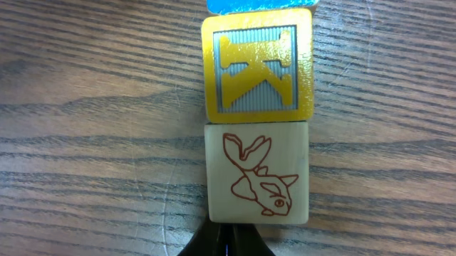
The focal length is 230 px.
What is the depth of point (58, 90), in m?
0.106
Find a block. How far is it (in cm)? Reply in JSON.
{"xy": [257, 152], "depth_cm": 6.6}
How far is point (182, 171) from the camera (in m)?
0.102
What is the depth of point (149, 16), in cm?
9.7
